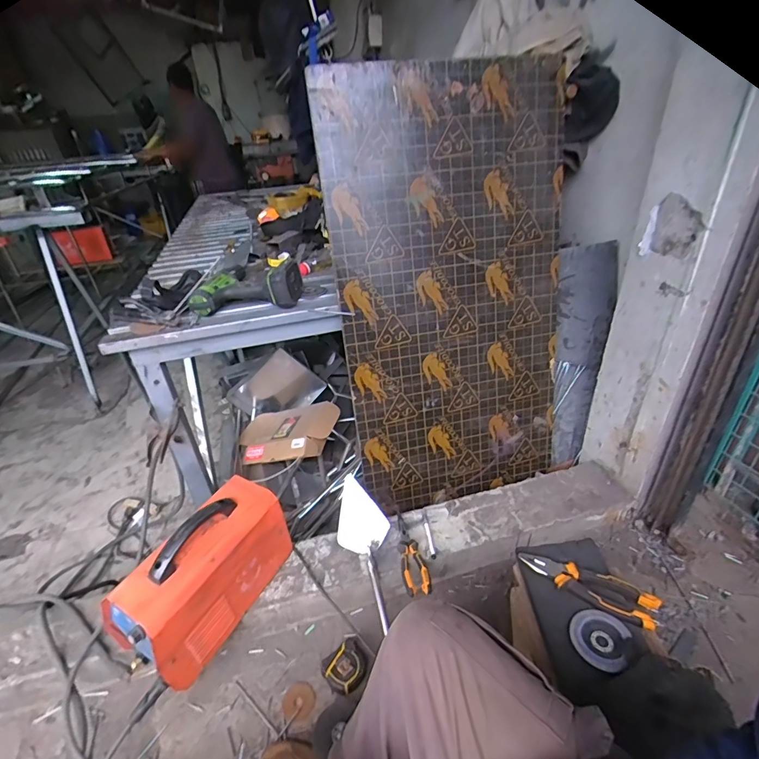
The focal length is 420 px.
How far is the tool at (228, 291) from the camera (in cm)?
100.7
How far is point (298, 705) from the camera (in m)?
0.818
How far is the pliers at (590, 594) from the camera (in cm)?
64.3
